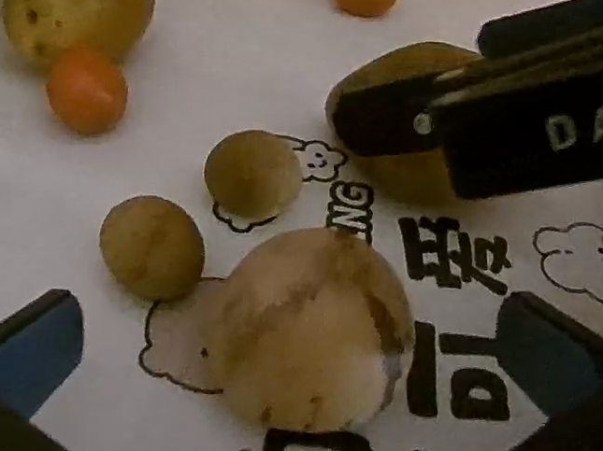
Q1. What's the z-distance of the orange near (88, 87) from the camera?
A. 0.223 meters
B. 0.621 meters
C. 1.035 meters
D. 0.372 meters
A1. A

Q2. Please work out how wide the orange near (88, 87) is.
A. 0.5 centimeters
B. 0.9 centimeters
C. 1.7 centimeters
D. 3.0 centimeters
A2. D

